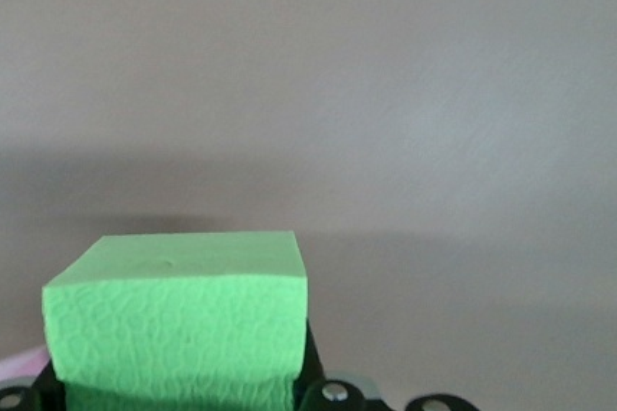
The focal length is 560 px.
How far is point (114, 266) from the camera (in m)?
0.13
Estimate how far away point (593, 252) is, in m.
0.24
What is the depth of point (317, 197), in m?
0.26
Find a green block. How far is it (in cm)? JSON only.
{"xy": [176, 332], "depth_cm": 11.7}
